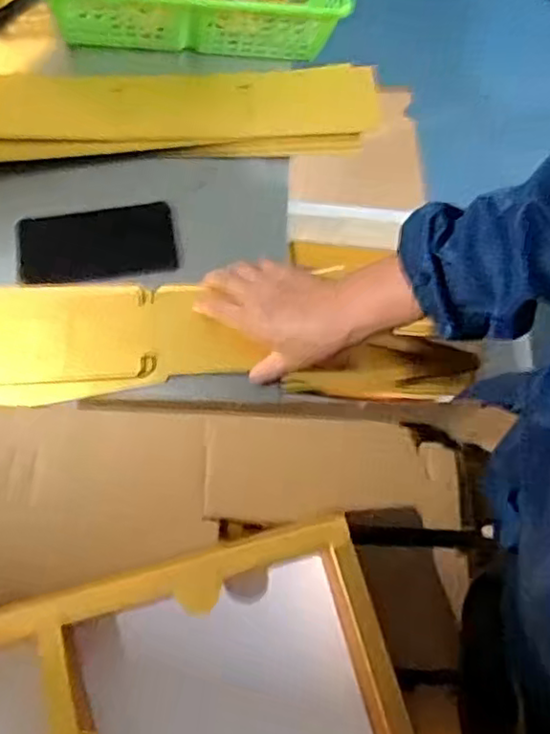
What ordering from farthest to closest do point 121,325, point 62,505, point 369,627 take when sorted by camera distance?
point 121,325 → point 62,505 → point 369,627

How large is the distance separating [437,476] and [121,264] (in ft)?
1.127

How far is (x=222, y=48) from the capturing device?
65.2 cm

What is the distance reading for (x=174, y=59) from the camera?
669mm

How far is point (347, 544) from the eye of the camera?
44.1 centimetres

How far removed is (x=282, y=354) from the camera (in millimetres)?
552

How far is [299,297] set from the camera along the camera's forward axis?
0.530 metres

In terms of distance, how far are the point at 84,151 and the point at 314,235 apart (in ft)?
2.288

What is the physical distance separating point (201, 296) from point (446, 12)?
150.7cm

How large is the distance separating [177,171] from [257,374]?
0.777 ft

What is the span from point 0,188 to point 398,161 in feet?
3.607

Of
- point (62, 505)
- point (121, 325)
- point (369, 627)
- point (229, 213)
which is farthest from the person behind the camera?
point (229, 213)

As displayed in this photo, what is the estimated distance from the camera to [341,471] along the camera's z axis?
52.9 centimetres

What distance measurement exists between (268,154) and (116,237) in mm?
188

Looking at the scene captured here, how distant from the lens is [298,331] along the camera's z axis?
20.88 inches

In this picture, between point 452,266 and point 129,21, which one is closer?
point 452,266

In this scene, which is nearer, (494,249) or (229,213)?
(494,249)

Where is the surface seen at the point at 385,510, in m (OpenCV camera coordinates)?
(0.079, 0.100, 0.531)

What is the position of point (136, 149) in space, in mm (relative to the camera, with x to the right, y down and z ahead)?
(-149, -234, 619)

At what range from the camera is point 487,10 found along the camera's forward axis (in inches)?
63.96

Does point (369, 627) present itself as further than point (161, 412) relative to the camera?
No

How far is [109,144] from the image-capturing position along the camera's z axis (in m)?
0.614

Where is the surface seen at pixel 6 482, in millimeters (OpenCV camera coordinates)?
(-207, 84, 482)
